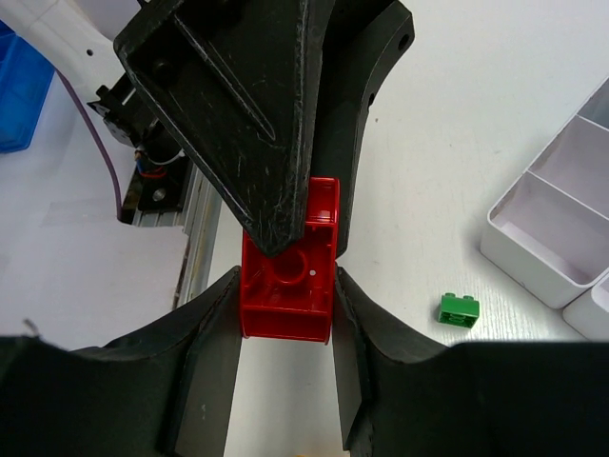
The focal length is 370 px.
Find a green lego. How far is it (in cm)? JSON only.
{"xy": [458, 311], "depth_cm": 32.2}
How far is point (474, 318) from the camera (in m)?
0.33
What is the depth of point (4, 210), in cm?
62.2
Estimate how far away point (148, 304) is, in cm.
46.0
